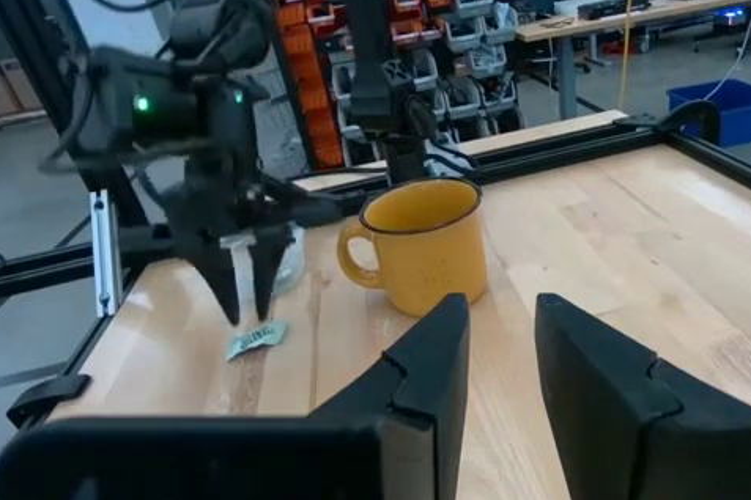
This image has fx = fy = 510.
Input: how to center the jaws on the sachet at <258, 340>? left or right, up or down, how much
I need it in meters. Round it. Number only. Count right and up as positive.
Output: (-0.19, -0.21)
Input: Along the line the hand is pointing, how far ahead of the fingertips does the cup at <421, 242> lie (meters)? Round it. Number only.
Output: 0.29
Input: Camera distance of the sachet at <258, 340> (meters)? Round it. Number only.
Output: 0.47
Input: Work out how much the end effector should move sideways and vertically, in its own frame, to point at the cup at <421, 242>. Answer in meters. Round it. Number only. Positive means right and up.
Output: (-0.03, -0.10)
